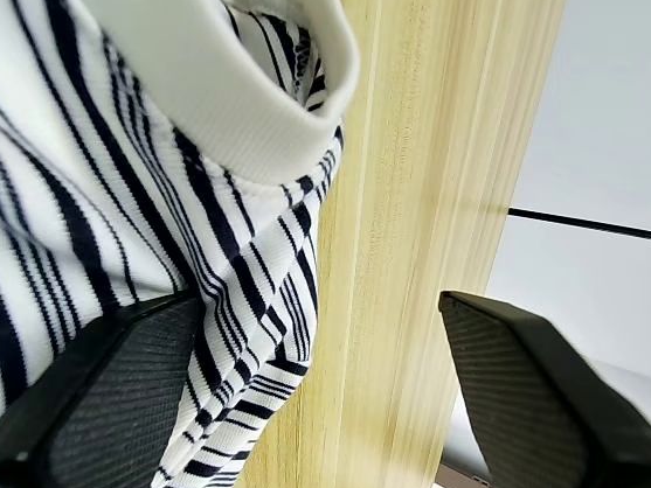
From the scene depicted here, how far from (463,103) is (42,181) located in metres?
0.276

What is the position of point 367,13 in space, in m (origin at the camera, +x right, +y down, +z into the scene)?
(0.015, -0.080, 0.133)

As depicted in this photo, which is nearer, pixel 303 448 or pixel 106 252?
pixel 106 252

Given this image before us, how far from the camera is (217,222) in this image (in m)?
0.089

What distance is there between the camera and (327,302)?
0.521ft

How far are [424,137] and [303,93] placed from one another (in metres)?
0.135

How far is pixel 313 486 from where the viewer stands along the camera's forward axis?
0.199 m

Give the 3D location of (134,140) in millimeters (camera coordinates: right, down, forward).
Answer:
(-37, -20, 72)

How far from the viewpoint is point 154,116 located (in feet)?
0.241

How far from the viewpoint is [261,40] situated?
89 millimetres

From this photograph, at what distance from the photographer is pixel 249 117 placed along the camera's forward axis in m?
0.084

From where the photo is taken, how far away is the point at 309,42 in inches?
3.97

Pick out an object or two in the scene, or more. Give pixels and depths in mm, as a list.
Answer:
- white collar (246, 82): 80 mm

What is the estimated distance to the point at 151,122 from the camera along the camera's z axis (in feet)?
0.240

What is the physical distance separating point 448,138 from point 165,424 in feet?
0.821

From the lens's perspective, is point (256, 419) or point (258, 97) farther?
point (256, 419)

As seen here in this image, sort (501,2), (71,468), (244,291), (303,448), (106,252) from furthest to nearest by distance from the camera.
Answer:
(501,2), (303,448), (244,291), (106,252), (71,468)
